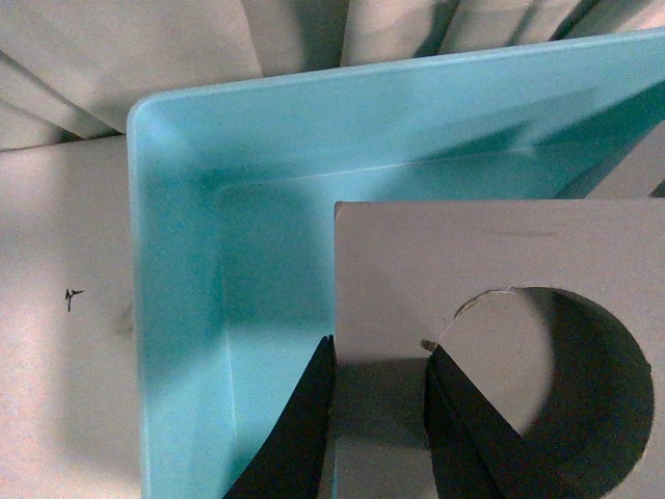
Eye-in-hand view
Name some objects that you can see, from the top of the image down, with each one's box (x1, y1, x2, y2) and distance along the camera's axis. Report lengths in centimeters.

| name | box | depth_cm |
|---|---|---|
| white curtain | [0, 0, 665, 150] | 20.2 |
| light blue plastic bin | [128, 30, 665, 499] | 27.7 |

